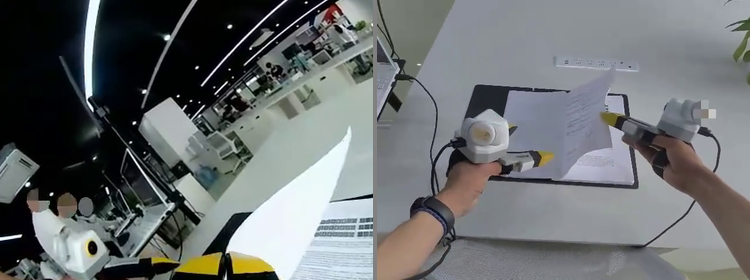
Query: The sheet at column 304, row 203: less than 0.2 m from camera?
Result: yep
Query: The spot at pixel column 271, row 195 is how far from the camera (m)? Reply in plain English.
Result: Close to 0.45 m.
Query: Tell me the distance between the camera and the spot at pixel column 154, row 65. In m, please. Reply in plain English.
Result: 3.75 m from the camera.
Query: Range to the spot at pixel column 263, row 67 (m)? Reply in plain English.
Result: 5.12 m or so.
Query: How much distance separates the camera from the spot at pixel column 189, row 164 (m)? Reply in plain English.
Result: Roughly 4.49 m from the viewpoint.
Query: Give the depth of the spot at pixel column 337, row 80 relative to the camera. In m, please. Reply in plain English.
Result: Roughly 1.53 m.
